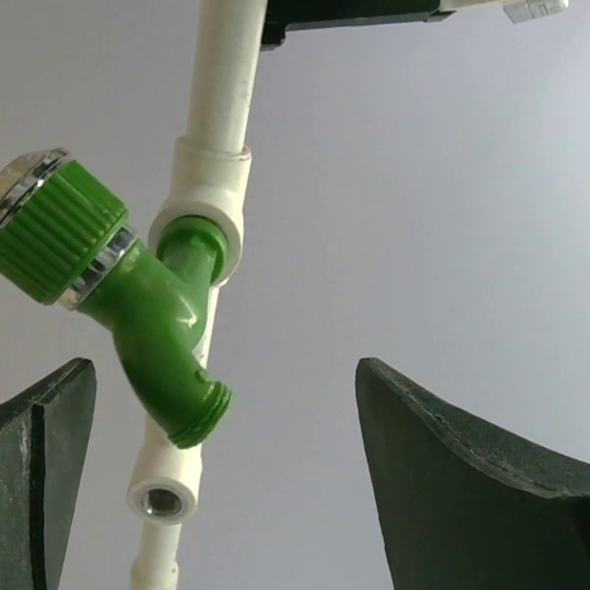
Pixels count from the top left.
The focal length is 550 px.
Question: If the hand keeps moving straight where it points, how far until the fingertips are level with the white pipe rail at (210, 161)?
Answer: ~4.2 inches.

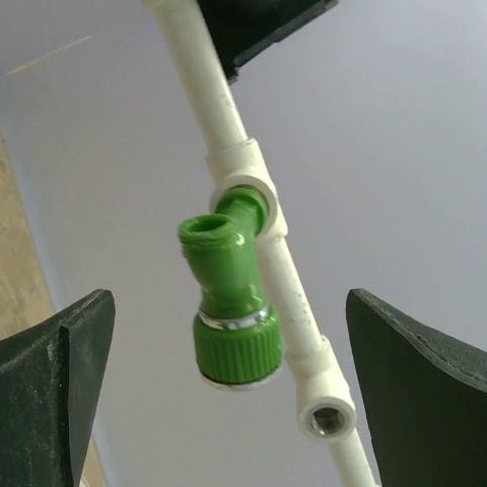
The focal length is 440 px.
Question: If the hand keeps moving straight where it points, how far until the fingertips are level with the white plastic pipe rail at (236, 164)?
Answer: ~4.5 inches.

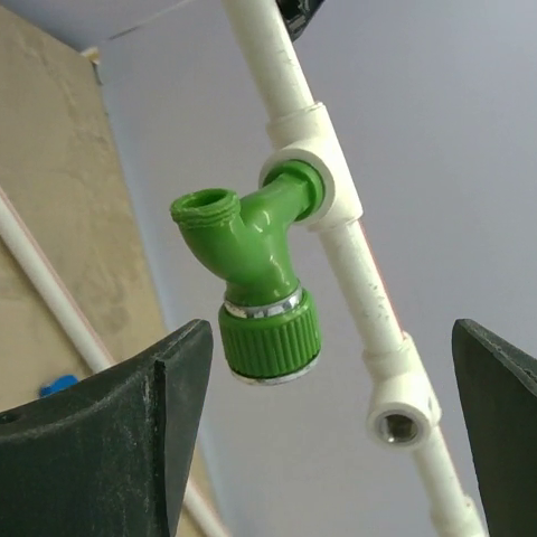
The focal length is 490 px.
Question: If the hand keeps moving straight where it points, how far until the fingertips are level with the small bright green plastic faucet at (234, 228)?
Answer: ~0.9 inches.

